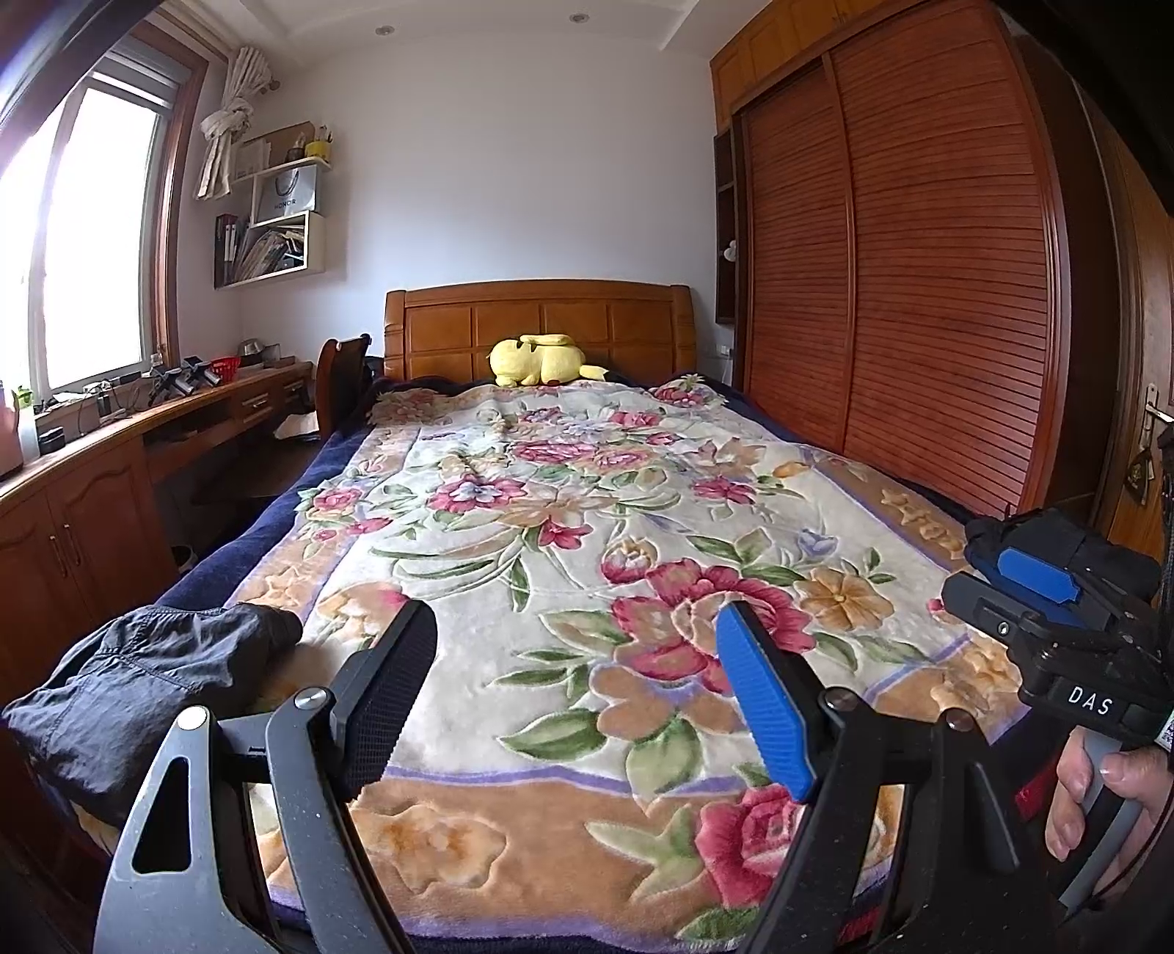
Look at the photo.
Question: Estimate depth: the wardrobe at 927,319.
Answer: It's roughly 77.5 cm from the lens.

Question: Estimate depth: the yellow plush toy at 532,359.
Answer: 172.0 cm, roughly.

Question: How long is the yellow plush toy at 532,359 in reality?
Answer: About 37.2 cm, I think.

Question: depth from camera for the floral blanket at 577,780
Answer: Depth: 32.6 cm.

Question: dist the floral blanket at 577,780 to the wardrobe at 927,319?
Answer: Straight line: 115.2 cm.

